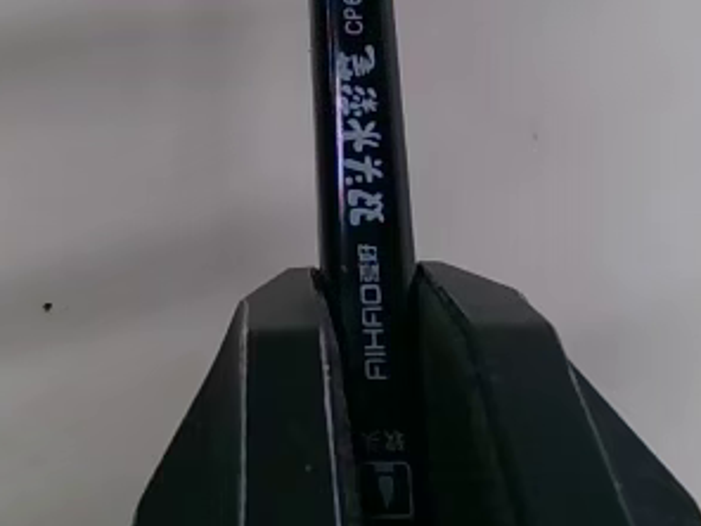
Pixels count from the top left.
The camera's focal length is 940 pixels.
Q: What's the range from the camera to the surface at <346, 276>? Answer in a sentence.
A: The surface at <346, 276> is at a depth of 3.6 inches.
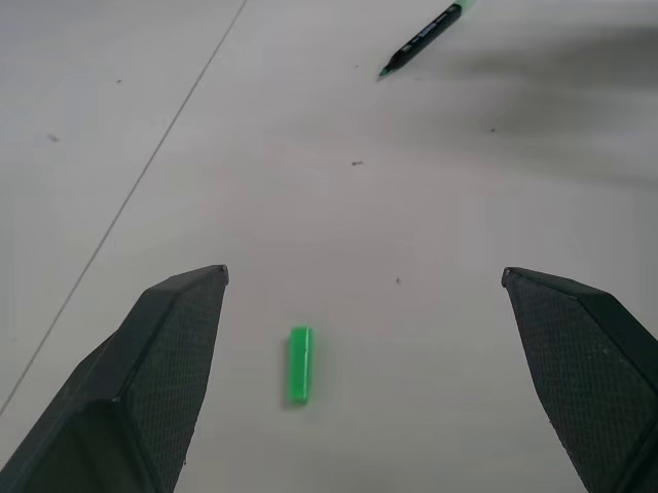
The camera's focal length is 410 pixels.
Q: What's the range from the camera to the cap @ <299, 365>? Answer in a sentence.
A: The cap @ <299, 365> is at a depth of 6.9 inches.
